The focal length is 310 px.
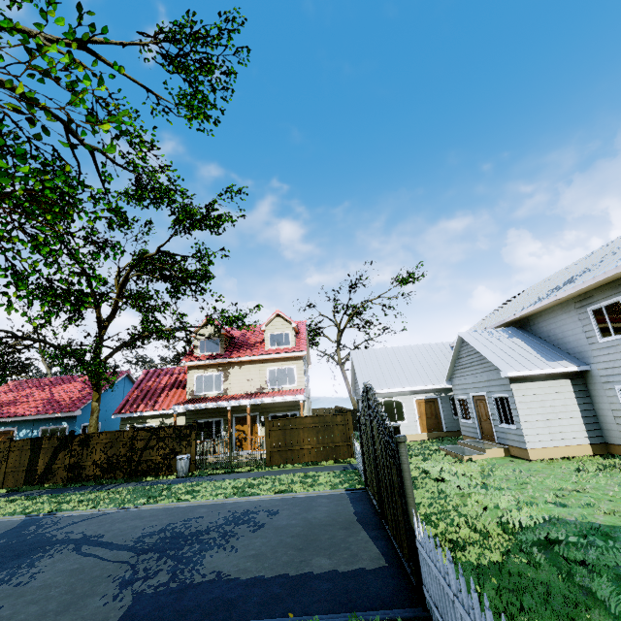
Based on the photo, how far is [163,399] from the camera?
22031 mm

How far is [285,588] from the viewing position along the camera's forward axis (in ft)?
18.0

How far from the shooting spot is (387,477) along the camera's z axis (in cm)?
680

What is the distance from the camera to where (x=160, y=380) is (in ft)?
78.7

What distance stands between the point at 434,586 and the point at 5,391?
3373cm

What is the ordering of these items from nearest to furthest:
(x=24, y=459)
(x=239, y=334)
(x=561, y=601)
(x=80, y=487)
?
(x=561, y=601) < (x=80, y=487) < (x=24, y=459) < (x=239, y=334)

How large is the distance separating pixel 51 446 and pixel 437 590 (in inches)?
800

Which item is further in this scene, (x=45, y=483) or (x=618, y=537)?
(x=45, y=483)

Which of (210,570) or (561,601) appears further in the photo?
(210,570)

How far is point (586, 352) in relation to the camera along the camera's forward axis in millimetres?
12562

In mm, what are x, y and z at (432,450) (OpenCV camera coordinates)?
(6324, 7281, 16125)

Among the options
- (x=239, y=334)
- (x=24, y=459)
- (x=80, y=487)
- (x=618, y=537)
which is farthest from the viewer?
(x=239, y=334)

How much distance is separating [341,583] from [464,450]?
37.3 feet

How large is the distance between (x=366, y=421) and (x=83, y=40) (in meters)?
12.3

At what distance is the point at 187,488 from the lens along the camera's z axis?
43.0 ft

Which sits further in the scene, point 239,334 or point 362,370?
point 239,334

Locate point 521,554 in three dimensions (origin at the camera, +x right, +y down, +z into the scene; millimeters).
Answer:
(3730, 4313, 5488)

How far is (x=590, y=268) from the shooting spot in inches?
525

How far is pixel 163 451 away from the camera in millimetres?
16328

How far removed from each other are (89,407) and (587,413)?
29377 millimetres

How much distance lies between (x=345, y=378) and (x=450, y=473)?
25647mm

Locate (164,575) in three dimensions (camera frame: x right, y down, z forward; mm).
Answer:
(-2958, 5375, 6289)

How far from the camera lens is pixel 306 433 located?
53.4ft
